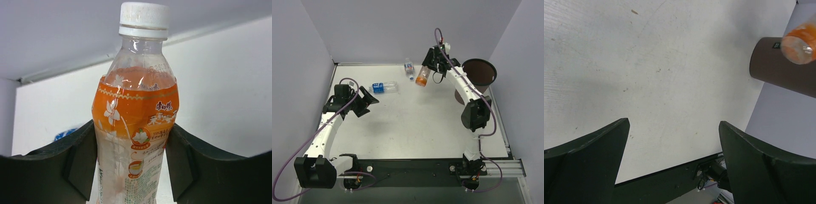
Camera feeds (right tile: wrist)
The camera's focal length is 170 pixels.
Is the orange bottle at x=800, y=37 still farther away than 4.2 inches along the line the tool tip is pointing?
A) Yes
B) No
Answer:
A
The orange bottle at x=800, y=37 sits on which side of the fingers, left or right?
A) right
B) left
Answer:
A
